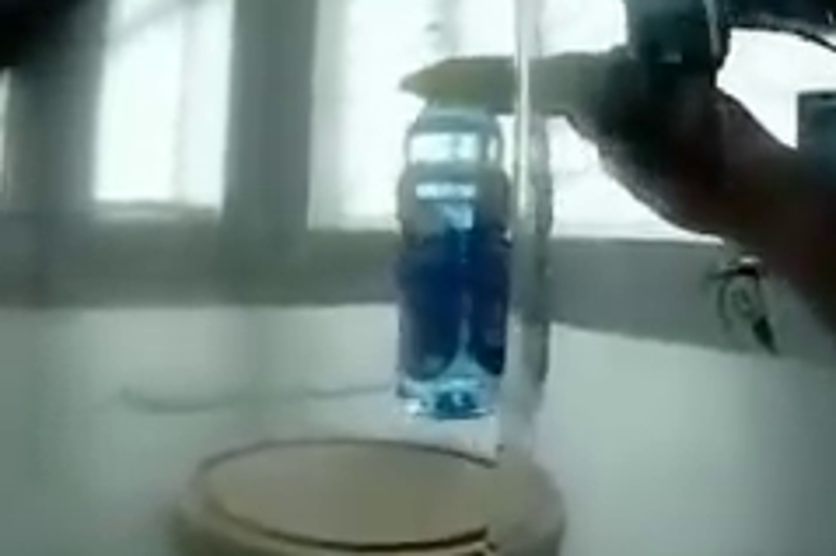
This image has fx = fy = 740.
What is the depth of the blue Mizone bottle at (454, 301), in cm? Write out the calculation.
Actual size: about 17.7 cm
Edge pixels: (454, 110), (454, 417)
Apparent size = 417 - 110 = 307 px
Depth = focal length * actual size / apparent size = 740 * 17.7 / 307 = 42.7 cm
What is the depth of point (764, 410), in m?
0.55
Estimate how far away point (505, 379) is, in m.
0.40
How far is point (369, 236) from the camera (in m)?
2.29
